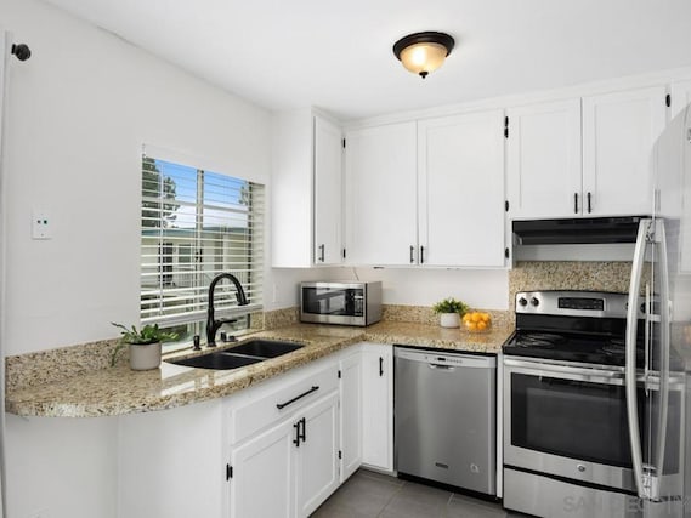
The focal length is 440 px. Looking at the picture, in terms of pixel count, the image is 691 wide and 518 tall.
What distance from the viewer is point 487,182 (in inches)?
113

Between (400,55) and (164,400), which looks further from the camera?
(400,55)

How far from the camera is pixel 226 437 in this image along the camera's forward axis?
1725 millimetres

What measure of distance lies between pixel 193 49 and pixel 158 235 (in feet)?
3.11

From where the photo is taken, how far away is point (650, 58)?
2311mm

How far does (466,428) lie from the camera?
2594 millimetres

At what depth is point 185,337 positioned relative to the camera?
242 cm

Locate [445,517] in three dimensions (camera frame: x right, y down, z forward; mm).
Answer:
(552, 1439, 2445)

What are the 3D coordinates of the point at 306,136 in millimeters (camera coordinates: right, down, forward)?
(-269, -840, 2975)

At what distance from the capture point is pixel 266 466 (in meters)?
1.95

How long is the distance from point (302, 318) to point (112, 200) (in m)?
1.71

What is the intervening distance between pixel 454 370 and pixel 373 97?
70.5 inches

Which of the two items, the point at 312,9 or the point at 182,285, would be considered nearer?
the point at 312,9

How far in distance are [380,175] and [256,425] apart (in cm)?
199

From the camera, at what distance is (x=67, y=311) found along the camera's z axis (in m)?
1.77

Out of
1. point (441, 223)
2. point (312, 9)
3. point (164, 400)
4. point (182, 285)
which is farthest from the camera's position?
point (441, 223)

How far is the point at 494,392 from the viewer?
8.36 ft

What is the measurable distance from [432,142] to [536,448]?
2.00 metres

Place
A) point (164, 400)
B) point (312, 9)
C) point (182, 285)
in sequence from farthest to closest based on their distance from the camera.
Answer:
point (182, 285), point (312, 9), point (164, 400)

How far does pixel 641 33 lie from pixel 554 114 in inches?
27.3

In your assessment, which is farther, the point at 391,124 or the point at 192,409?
the point at 391,124

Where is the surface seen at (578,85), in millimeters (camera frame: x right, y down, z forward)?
(1387, -1036, 2649)

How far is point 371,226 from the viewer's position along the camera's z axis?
3241 millimetres
